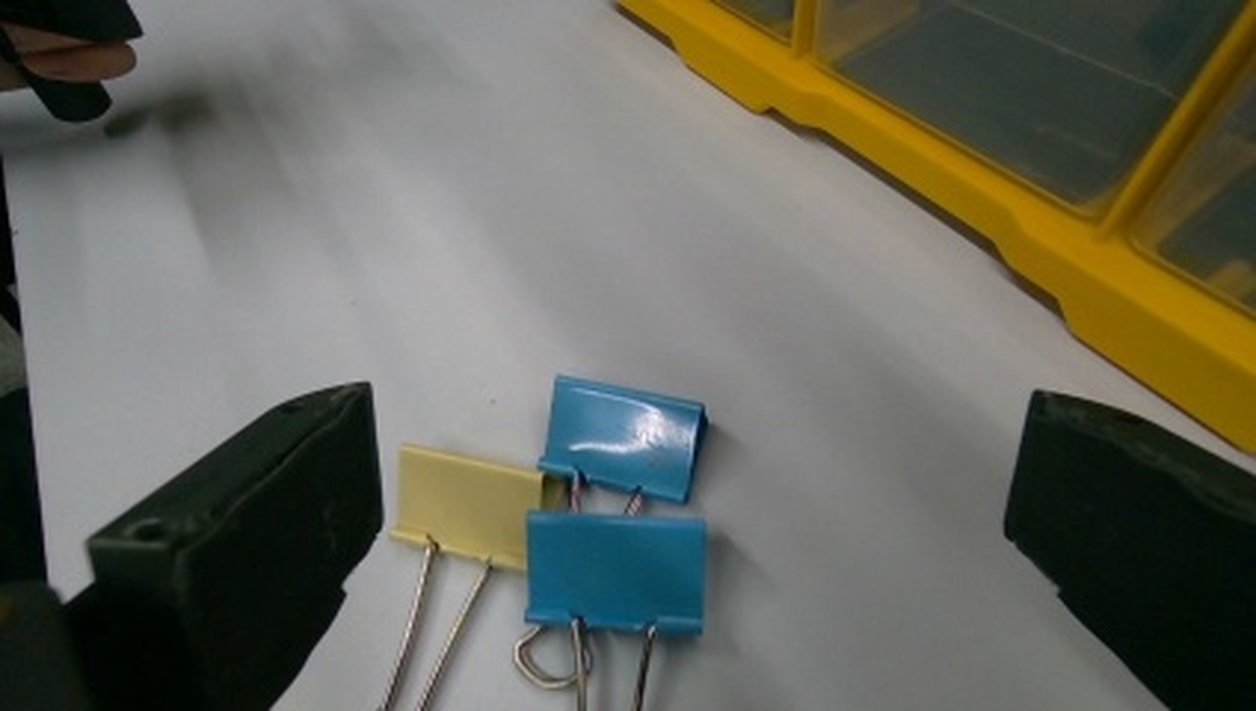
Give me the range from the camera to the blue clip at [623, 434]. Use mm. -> 171 millimeters
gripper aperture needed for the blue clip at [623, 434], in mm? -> 27 millimeters
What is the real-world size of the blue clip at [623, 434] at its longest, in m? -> 0.041 meters
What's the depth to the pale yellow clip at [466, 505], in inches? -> 6.6 inches
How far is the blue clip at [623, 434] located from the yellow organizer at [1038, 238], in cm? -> 12.7 centimeters
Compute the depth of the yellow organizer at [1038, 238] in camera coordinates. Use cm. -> 17.8 centimeters
